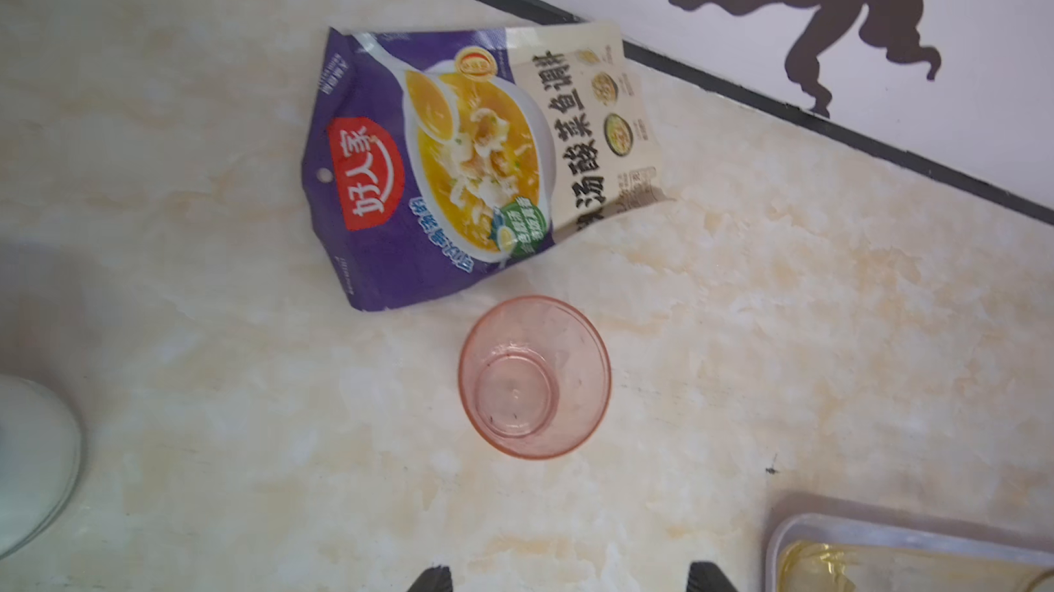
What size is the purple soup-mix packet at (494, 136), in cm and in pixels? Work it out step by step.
Actual span: about 22.9 cm
Opposite edges: (302, 183), (641, 101)
Span in pixels = sqrt((641 - 302)^2 + (183 - 101)^2) = 349 px
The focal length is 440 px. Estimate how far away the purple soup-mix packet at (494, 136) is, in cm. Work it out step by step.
Depth = focal length * actual span / span in pixels = 440 * 22.9 / 349 = 28.9 cm
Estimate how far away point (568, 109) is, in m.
0.30
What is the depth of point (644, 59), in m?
0.38
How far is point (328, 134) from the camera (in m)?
0.28
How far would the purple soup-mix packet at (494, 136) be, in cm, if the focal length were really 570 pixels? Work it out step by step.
Depth = focal length * actual span / span in pixels = 570 * 22.9 / 349 = 37.4 cm
